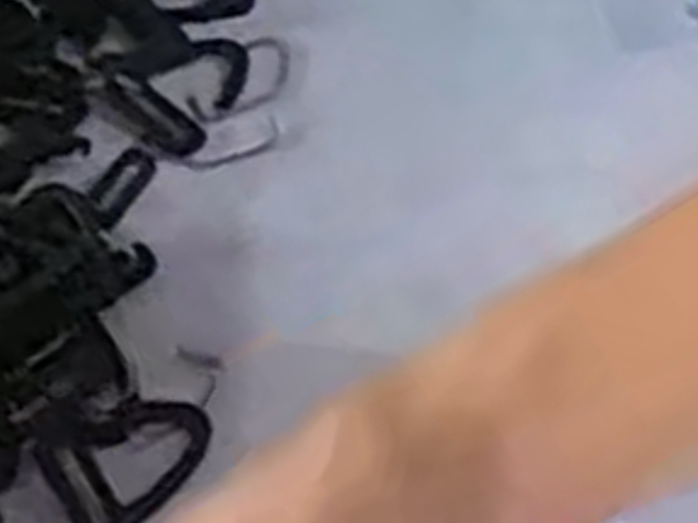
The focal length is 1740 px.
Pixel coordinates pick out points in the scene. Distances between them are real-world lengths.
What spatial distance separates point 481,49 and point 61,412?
17.9 cm

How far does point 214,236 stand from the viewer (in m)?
0.494

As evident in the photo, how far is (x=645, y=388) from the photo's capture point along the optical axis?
0.308 meters

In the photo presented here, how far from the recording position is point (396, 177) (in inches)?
19.75

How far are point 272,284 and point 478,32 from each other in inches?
4.69

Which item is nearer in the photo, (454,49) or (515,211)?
(515,211)

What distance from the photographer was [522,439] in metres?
0.311

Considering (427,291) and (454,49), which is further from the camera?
(454,49)

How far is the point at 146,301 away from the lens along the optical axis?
478 mm

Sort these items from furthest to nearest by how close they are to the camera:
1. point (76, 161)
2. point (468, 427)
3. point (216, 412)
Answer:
1. point (76, 161)
2. point (216, 412)
3. point (468, 427)

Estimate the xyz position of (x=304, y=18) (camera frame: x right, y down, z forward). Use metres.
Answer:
(-0.014, -0.077, 0.551)

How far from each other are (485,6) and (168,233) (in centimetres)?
13.6

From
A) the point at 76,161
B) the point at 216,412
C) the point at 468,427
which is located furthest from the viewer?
the point at 76,161

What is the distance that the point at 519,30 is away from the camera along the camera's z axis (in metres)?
0.549

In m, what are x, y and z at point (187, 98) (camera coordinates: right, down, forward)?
(-0.048, -0.049, 0.525)

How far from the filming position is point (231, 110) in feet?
1.715

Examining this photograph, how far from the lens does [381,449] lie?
311 mm

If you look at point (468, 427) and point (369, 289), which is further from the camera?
point (369, 289)

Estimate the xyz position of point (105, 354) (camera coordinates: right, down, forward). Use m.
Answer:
(-0.065, 0.025, 0.467)

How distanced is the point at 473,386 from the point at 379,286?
168 millimetres

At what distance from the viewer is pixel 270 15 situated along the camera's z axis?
549 millimetres

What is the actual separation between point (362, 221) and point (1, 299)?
10.3cm

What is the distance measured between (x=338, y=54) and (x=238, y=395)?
12.7cm
